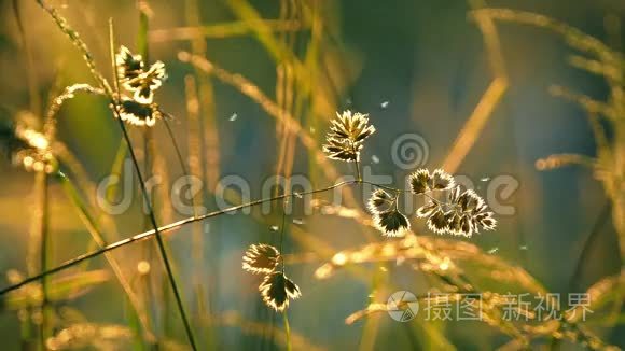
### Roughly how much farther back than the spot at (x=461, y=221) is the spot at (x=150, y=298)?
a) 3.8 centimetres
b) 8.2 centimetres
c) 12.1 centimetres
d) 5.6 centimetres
d

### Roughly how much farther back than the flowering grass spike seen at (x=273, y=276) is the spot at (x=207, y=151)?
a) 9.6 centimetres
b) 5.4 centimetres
a

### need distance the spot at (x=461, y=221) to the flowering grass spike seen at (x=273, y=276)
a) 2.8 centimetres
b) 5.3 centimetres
b

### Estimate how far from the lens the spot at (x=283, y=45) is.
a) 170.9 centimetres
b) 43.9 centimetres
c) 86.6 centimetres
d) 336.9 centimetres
b

